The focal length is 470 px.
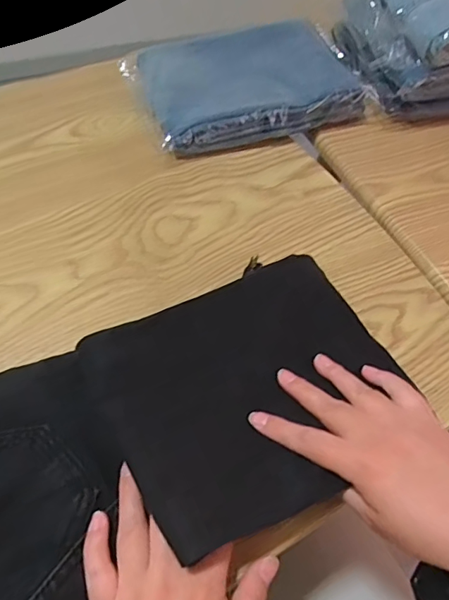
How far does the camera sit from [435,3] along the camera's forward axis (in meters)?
0.514

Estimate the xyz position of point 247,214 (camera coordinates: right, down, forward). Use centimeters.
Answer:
(2.4, -8.7, 48.0)

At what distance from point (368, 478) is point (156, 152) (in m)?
0.395

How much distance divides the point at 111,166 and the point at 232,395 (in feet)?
0.976

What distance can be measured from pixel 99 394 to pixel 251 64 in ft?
1.350

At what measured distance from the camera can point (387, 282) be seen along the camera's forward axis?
441 mm

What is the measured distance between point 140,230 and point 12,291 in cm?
12.8

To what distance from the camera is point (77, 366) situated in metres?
0.340

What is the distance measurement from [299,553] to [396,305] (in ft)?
0.857

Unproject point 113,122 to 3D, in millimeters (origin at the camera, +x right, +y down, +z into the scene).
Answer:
(-128, -206, 548)

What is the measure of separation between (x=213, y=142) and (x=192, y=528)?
388 mm

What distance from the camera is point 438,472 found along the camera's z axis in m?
0.272

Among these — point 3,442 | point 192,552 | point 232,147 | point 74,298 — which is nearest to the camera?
point 192,552

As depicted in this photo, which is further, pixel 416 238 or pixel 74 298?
pixel 416 238

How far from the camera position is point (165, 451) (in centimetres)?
29.3

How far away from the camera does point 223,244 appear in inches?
17.90

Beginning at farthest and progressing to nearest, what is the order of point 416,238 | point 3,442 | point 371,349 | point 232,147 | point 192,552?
point 232,147 > point 416,238 > point 371,349 > point 3,442 > point 192,552

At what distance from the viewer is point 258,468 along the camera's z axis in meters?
0.296

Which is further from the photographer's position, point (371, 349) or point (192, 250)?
point (192, 250)

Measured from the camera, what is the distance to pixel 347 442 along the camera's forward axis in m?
0.296

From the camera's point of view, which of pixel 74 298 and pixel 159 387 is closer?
pixel 159 387

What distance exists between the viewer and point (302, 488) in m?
0.293

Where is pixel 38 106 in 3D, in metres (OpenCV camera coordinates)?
(-0.220, -0.229, 0.560)
